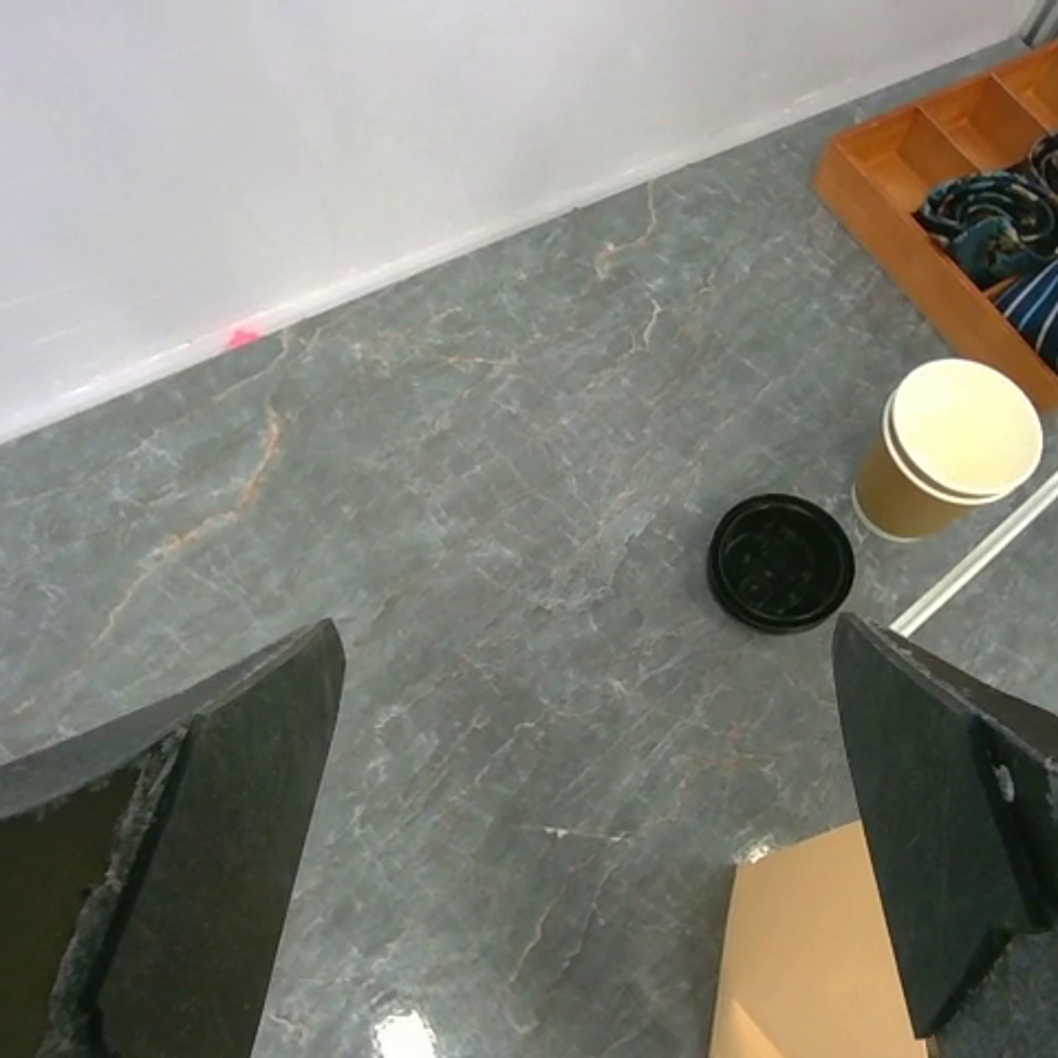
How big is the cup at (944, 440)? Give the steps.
True span ≈ 11.4 cm
Opposite edges: (854, 487), (1026, 398)
Span in the image = √((1026 - 854)² + (487 - 398)²) = 194 px
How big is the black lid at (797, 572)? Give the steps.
True span ≈ 8.9 cm
Opposite edges: (715, 531), (845, 596)
Span in the image = √((845 - 715)² + (596 - 531)²) = 145 px
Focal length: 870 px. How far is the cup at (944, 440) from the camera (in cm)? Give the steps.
Distance = focal length × true span / span in the image = 870 × 11.4 / 194 = 51.1 cm
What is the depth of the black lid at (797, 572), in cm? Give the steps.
Distance = focal length × true span / span in the image = 870 × 8.9 / 145 = 53.4 cm
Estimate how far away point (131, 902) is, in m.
0.083
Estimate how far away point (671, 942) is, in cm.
47.0
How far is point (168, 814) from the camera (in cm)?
9.1
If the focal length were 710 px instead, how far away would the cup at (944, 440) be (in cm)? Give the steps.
Distance = focal length × true span / span in the image = 710 × 11.4 / 194 = 41.7 cm
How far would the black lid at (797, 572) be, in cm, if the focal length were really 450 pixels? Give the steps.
Distance = focal length × true span / span in the image = 450 × 8.9 / 145 = 27.6 cm
